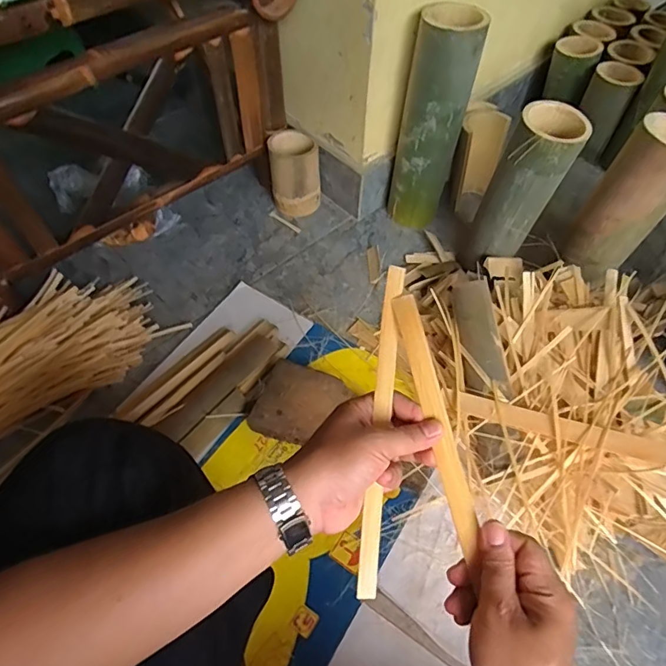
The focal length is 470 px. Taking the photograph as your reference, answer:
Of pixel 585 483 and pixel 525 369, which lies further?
pixel 525 369

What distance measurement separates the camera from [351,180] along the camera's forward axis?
829mm

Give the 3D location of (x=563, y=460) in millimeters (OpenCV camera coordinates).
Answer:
(270, 150, 554)

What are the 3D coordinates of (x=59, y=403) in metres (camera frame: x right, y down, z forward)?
(-0.365, 0.094, 0.630)

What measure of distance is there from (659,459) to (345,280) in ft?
1.611

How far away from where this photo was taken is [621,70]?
904 millimetres

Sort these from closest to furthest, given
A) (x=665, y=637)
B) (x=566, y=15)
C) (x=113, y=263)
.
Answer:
(x=665, y=637)
(x=113, y=263)
(x=566, y=15)

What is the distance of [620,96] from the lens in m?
0.885

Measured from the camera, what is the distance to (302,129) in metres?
0.838

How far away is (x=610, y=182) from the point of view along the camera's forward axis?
626 millimetres

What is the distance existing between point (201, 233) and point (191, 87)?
0.419m

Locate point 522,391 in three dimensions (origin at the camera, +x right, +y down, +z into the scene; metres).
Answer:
(0.245, 0.076, 0.611)

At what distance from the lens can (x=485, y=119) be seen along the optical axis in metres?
0.812

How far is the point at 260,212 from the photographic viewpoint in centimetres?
87.5

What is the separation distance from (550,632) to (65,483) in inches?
14.13

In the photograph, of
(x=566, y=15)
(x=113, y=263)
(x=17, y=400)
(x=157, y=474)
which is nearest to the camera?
(x=157, y=474)

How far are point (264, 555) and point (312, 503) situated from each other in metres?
0.049

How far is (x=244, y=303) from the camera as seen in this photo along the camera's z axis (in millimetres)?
746

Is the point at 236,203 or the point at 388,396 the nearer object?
the point at 388,396

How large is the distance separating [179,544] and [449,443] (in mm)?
216

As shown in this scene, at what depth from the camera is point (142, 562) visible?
0.307 metres

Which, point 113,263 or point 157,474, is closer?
point 157,474

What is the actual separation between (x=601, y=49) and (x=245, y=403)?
0.955m
